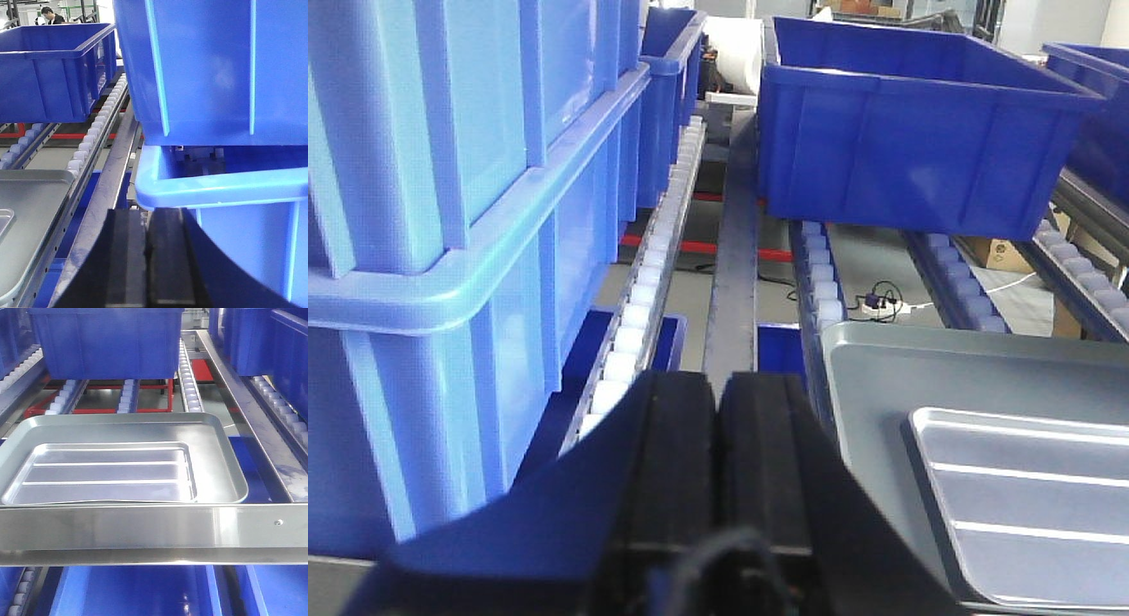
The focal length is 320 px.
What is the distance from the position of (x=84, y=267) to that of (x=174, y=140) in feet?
0.692

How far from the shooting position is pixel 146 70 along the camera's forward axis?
0.262 meters

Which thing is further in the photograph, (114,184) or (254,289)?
(114,184)

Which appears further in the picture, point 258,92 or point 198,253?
point 258,92

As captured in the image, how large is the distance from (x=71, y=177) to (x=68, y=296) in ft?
1.521

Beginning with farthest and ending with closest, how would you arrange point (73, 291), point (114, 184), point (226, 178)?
1. point (114, 184)
2. point (226, 178)
3. point (73, 291)

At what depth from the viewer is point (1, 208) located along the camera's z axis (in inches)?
17.85

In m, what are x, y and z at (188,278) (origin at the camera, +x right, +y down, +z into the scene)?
(0.008, 0.029, 0.076)

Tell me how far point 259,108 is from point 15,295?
300 mm

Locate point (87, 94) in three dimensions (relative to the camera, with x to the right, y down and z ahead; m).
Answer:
(-0.159, -0.143, 0.753)

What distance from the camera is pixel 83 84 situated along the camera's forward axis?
72.0 cm

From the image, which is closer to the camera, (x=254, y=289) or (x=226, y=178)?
(x=254, y=289)

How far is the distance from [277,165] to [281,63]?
29.2 centimetres

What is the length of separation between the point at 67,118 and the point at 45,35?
0.400 metres

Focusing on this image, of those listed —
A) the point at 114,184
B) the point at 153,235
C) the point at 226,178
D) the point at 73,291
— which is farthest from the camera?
the point at 114,184

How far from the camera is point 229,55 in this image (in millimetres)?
242

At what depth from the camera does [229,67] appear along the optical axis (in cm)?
24.8

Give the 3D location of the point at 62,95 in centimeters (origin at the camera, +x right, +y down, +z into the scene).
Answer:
(-20.4, -13.1, 69.6)

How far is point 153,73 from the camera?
26.2cm

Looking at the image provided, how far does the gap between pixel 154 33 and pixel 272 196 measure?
0.146 meters

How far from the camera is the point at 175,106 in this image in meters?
0.278

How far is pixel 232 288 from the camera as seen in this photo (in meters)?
0.070

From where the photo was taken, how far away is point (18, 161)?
2.438 ft
